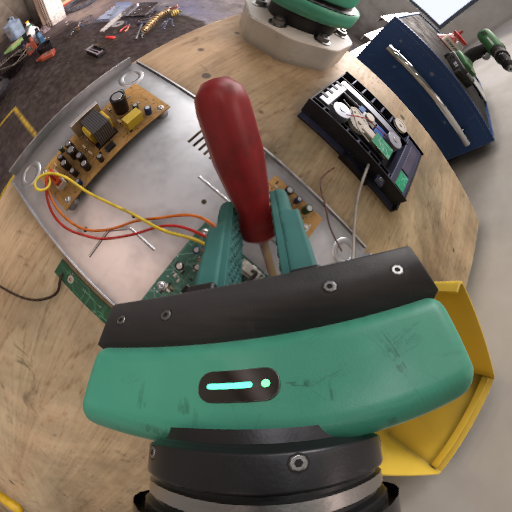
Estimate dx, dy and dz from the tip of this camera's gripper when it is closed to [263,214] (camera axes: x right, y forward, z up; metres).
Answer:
(0.005, -0.018, -0.008)

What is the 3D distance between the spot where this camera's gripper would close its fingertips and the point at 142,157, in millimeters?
126

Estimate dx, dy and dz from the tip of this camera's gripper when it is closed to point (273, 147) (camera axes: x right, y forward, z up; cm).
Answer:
(1.9, 7.1, 8.2)

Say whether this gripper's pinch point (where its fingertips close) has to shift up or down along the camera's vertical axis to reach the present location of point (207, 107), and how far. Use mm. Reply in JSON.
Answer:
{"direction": "up", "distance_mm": 39}

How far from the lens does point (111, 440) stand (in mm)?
154

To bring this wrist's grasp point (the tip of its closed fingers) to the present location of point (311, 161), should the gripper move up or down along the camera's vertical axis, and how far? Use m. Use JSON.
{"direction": "up", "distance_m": 0.072}

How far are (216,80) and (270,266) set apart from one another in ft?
0.399

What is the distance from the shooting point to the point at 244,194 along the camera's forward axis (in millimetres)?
120

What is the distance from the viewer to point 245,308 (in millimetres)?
62

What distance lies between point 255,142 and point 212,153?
23mm

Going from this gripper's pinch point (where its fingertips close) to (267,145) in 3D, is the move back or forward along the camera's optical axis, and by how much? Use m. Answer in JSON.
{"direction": "forward", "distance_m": 0.069}

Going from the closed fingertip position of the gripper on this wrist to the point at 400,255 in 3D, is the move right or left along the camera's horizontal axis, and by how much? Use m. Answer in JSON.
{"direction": "right", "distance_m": 0.044}

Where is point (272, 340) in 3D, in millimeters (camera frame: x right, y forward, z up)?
(4, 52, -20)

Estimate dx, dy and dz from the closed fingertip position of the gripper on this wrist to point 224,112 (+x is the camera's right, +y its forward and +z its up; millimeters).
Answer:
(-15, -57, 36)

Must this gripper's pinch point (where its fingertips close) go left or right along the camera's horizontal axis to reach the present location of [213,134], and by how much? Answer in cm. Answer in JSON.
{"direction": "left", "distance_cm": 2.1}

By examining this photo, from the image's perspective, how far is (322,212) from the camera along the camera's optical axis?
0.225 meters

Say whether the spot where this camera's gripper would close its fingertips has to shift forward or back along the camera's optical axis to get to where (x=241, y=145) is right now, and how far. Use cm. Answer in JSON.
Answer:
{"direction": "back", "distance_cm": 4.6}

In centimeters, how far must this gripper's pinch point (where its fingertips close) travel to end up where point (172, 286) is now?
9.1

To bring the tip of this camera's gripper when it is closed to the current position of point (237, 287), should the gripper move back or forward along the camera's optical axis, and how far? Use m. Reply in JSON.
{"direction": "back", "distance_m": 0.081}

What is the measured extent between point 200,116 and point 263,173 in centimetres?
4.6
